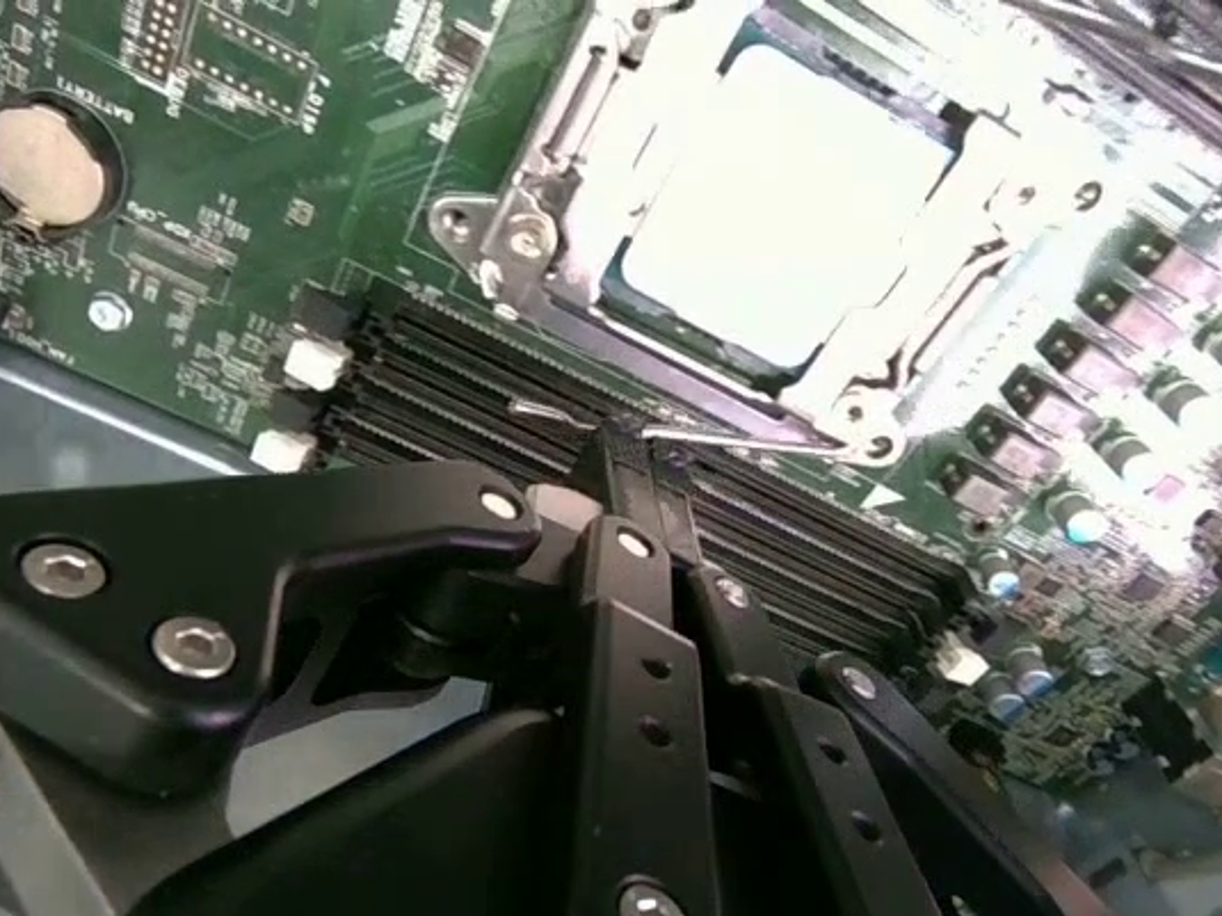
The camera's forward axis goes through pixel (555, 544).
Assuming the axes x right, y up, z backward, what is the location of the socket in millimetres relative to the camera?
(-7, 56, -155)
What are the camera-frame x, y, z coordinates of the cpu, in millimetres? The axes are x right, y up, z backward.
(37, 58, -149)
